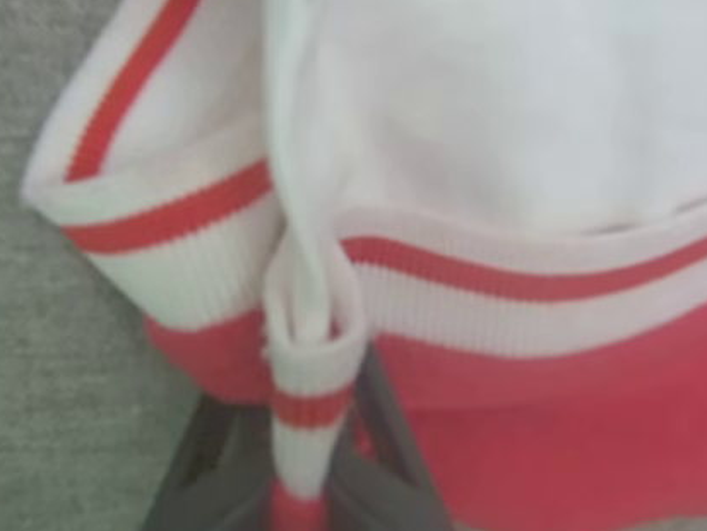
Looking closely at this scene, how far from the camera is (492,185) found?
9.8cm

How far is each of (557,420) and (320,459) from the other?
0.05m

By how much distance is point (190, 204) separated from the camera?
8.9 centimetres

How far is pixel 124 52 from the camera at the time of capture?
10.0 centimetres

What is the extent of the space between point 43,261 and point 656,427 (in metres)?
0.09

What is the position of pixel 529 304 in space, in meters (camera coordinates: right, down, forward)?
(0.021, 0.004, 0.101)

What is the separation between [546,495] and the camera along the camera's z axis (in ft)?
0.41

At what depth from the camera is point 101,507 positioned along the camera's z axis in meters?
0.10

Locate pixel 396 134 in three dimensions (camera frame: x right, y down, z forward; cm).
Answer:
(0.5, -1.5, 9.4)

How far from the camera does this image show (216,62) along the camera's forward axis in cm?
9.9

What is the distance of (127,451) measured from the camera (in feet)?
0.33

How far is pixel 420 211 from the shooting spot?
96mm

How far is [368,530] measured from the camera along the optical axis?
7.4 centimetres

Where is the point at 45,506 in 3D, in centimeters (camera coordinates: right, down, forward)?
(-3.6, 2.8, 9.6)

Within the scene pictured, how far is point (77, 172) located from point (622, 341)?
69mm

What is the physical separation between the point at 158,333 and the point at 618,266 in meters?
0.06

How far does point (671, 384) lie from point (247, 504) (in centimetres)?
7.7
